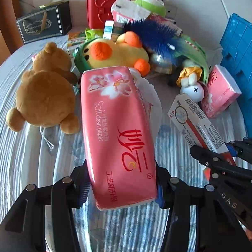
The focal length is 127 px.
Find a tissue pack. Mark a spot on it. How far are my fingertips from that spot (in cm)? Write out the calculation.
Where the fingertips would meet: at (118, 155), depth ≈ 13.1 cm
Tissue pack: at (119, 132), depth ≈ 8.7 cm
Ahead = object depth - fingertip depth = 8.7 - 13.1 = -4.4 cm
Right of the fingertips ≈ 0.1 cm
Down from the fingertips ≈ -2.8 cm
Straight-line distance = √(ahead² + right² + down²) = √((-4.4)² + 0.1² + (-2.8)²) = 5.2 cm
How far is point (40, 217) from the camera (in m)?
0.047
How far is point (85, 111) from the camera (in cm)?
9.3
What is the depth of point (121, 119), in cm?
9.0
